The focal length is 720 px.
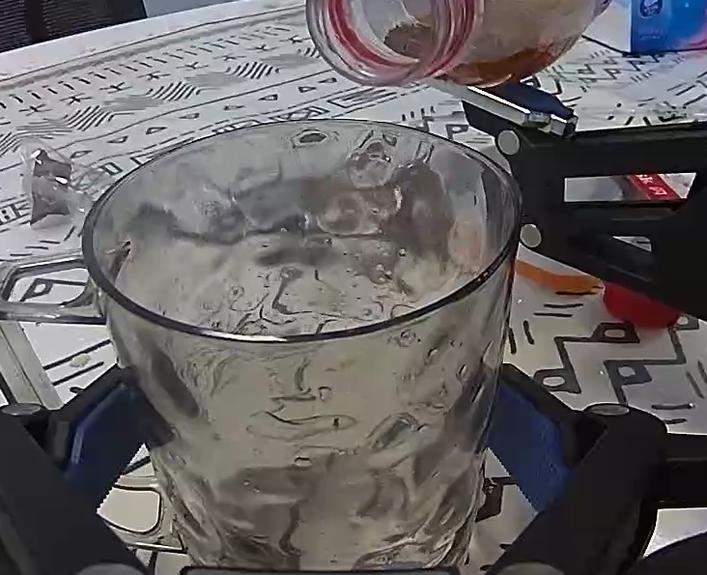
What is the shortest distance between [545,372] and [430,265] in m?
0.12

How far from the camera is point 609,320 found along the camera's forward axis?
0.27 meters

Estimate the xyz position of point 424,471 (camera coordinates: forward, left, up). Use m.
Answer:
(0.121, -0.012, -0.032)

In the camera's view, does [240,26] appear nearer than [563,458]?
No

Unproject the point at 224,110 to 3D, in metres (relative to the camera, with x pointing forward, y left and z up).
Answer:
(0.507, 0.094, 0.128)

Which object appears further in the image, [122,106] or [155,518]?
[122,106]

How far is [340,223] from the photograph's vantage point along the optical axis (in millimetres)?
152

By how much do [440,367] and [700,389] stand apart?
0.529ft

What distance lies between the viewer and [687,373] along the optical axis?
23.5 cm

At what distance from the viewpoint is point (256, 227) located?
0.497 feet

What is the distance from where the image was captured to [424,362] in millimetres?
107

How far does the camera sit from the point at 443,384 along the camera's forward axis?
11.2 centimetres

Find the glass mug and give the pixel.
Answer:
(316, 325)

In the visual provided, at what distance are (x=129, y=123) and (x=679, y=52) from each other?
1.590 ft

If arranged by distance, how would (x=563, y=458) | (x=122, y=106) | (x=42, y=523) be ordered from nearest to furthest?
(x=42, y=523)
(x=563, y=458)
(x=122, y=106)

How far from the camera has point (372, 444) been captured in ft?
0.37

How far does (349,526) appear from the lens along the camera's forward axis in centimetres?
12.3

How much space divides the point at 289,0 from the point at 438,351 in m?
0.90
